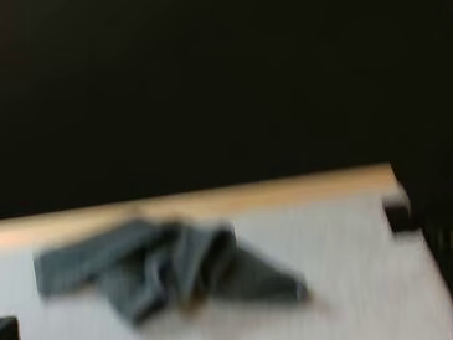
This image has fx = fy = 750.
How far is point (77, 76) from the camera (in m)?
1.30
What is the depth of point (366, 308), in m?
0.68
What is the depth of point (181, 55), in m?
1.29
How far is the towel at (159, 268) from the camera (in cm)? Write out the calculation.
True size ≈ 22.5 cm
Opposite edges: (38, 285), (257, 255)
Apparent size = √((257 − 38)² + (285 − 255)²) = 221 px
Depth = focal length × true size ÷ apparent size = 750 × 22.5 ÷ 221 = 76.4 cm
